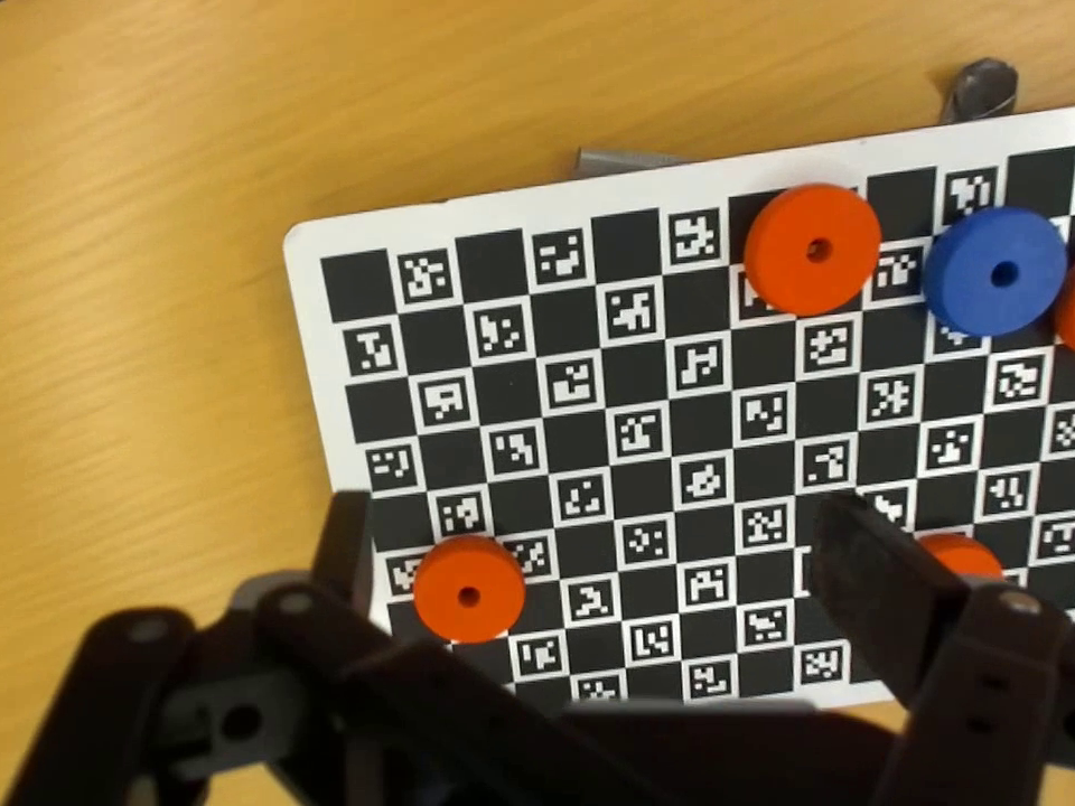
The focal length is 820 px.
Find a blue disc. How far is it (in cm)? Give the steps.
Pixel: (997, 266)
Opposite edges: (967, 216), (1022, 326)
Apparent size = √((1022 - 967)² + (326 - 216)²) = 123 px
Physical size ≈ 3.7 cm
Distance = focal length · physical size / apparent size = 820 · 3.7 / 123 = 24.7 cm
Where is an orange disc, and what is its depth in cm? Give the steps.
Pixel: (812, 242)
Opposite edges: (791, 312), (833, 186)
Apparent size = √((833 - 791)² + (312 - 186)²) = 133 px
Physical size ≈ 3.6 cm
Distance = focal length · physical size / apparent size = 820 · 3.6 / 133 = 22.2 cm
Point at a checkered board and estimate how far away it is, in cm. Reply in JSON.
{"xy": [578, 404], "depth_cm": 25.9}
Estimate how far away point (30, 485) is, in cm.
28.3
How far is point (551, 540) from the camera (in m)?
0.275
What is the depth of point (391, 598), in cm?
28.2
